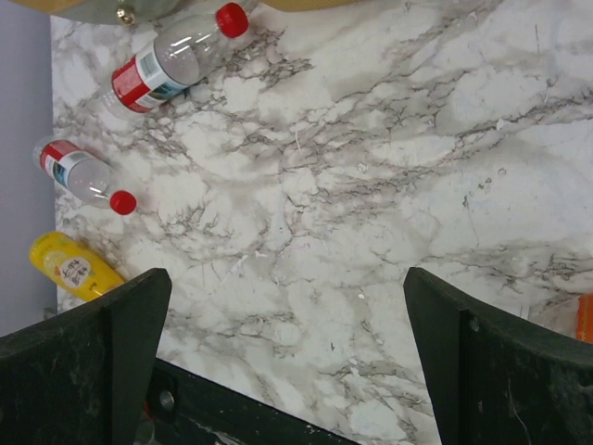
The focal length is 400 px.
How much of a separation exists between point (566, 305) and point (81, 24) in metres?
0.757

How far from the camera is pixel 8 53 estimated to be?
693 mm

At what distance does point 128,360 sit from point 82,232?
65.0cm

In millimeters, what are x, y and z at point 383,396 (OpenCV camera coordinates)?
(83, 167, 381)

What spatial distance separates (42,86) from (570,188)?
0.834 meters

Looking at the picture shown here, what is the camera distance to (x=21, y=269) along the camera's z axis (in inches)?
28.83

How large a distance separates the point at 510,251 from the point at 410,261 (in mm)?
83

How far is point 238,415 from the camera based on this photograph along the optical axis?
495 millimetres

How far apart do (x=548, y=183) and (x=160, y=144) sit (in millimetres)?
457

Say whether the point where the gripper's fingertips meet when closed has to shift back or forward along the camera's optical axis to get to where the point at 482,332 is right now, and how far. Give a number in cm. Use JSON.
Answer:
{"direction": "back", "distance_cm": 6.3}

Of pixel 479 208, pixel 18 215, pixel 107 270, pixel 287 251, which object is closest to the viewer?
pixel 479 208

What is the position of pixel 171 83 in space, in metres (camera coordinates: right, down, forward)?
(-0.144, -0.160, 0.466)

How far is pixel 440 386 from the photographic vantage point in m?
0.113

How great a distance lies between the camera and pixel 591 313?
0.239 m

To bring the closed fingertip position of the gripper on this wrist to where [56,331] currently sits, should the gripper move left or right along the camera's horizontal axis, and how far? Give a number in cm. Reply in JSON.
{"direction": "left", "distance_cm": 4.8}

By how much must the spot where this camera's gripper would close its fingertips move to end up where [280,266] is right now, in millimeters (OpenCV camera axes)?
(-13, 29, 295)

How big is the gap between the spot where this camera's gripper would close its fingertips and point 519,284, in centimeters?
24.1

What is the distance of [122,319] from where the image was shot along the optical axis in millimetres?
110

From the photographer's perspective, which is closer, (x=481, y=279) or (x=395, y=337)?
(x=481, y=279)

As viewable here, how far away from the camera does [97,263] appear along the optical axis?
60.8cm

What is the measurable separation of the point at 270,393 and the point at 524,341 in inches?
16.96

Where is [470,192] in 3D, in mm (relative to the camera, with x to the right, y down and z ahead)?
(143, -25, 326)

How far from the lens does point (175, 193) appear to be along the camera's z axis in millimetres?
538

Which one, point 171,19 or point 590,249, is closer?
point 590,249

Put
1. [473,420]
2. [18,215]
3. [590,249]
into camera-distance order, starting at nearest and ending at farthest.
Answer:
[473,420] → [590,249] → [18,215]

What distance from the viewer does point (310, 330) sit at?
16.74 inches
